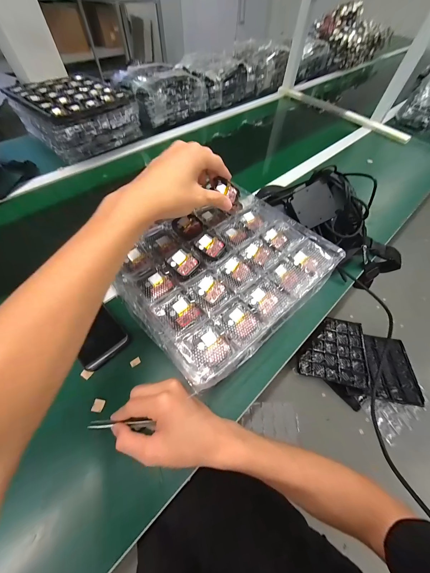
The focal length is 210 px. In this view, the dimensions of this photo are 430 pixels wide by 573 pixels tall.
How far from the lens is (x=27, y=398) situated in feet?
0.47

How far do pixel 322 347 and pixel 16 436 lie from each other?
1.14 metres

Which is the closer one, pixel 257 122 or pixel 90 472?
pixel 90 472

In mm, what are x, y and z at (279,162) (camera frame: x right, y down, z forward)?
(397, -759, 1273)

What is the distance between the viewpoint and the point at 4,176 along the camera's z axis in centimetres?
57.4

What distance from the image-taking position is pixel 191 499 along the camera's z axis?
37.9 centimetres

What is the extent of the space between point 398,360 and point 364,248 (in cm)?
88.2

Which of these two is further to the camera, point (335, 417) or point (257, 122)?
point (257, 122)

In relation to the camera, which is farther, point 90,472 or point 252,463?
point 90,472

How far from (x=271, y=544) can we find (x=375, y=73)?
97.37 inches

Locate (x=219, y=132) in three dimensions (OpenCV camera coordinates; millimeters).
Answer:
(21, -728, 983)

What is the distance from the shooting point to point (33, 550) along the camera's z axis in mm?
307

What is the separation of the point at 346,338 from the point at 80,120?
4.407 feet

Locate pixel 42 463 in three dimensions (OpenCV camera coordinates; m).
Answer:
(-0.283, 0.290, 0.342)

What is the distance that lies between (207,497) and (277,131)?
60.02 inches

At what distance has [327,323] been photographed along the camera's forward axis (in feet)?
3.72

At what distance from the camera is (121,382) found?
1.063ft

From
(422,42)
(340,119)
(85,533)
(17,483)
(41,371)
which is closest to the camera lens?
(41,371)

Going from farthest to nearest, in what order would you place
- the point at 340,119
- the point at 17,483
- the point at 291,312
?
the point at 340,119, the point at 17,483, the point at 291,312

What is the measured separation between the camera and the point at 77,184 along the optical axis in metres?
0.68

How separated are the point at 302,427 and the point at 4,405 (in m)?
1.06

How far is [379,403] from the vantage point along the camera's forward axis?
3.016 ft

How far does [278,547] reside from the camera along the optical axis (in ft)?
1.18
